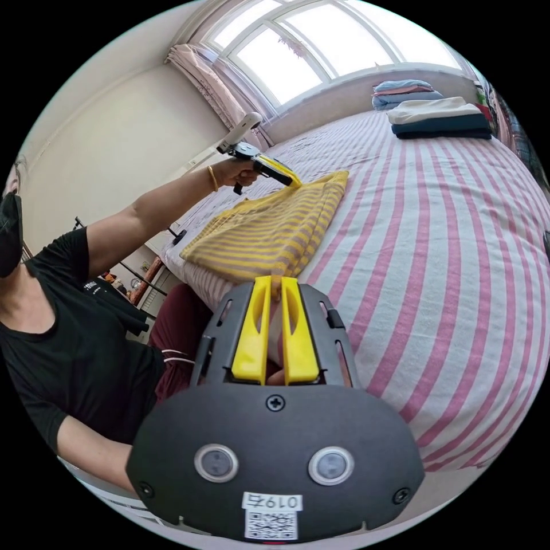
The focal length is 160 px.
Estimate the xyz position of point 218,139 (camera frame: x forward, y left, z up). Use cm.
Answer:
(236.8, 116.4, 276.8)

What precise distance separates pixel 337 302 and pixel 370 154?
0.623 m

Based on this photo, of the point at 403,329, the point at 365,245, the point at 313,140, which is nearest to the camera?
the point at 403,329

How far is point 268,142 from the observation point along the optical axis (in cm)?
255.5

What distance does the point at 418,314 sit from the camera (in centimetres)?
13.9

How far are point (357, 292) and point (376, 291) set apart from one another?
0.026 meters

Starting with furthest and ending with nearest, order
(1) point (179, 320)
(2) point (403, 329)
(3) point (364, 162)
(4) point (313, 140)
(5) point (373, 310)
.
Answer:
(4) point (313, 140) > (1) point (179, 320) > (3) point (364, 162) > (5) point (373, 310) > (2) point (403, 329)

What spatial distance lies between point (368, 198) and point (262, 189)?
74.4 cm

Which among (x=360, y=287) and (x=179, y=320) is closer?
(x=360, y=287)

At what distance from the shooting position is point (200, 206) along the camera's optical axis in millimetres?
2313

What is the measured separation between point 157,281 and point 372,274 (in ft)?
7.763

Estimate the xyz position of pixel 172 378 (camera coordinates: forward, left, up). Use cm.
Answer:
(45.8, 39.3, -37.8)

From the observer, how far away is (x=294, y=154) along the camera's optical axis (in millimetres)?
1110

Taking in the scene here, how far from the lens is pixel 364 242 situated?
0.814 feet

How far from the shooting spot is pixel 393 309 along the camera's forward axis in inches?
6.35

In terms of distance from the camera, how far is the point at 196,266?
2.324 feet

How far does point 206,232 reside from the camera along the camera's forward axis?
932 mm

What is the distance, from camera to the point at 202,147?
2.235 meters

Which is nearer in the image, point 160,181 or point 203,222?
point 203,222

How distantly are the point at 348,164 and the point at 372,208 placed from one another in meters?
0.370

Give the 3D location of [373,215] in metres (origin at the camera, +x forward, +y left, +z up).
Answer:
(0.270, -0.191, 0.123)

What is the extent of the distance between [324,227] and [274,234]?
0.443 ft

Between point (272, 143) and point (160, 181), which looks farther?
point (272, 143)
